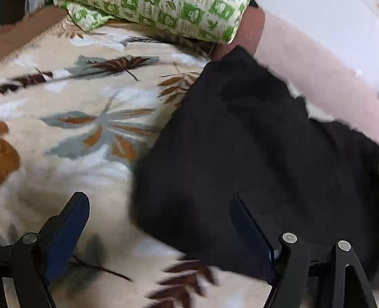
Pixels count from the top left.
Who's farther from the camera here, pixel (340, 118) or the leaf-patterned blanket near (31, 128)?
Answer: Pixel (340, 118).
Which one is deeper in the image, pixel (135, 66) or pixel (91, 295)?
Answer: Pixel (135, 66).
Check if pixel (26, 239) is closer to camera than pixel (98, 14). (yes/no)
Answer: Yes.
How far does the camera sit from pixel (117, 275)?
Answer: 15.5 cm.
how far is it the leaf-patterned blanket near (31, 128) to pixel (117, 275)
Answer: 19.3 cm.
